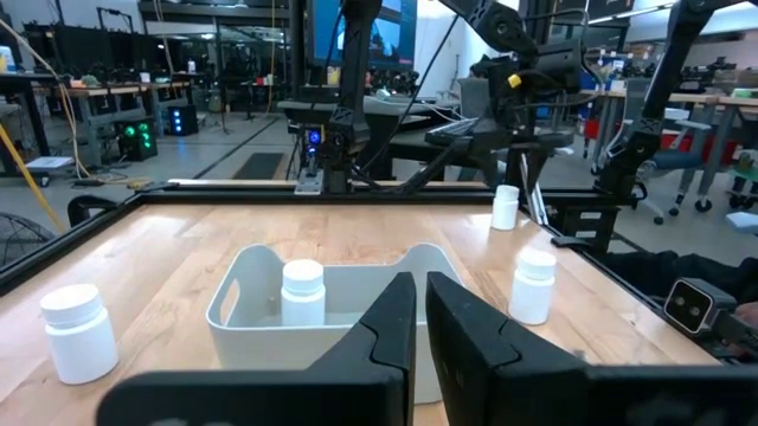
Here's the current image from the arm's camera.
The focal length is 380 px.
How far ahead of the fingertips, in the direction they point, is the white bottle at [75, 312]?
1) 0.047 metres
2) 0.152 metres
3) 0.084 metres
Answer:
2)
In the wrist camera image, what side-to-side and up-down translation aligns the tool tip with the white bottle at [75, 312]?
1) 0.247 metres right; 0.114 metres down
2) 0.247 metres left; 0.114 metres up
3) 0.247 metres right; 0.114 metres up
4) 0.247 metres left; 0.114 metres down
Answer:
4)
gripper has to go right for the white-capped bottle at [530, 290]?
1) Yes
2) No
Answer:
1)
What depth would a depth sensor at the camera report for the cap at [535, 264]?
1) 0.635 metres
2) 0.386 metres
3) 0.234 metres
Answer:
2)
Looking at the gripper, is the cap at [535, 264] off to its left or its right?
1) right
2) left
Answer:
1)
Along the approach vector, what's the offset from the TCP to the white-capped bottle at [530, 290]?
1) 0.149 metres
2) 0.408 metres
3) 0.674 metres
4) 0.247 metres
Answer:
4)
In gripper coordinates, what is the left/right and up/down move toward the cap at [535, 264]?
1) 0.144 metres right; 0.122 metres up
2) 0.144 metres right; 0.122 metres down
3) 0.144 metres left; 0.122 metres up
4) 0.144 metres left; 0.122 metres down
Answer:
2)
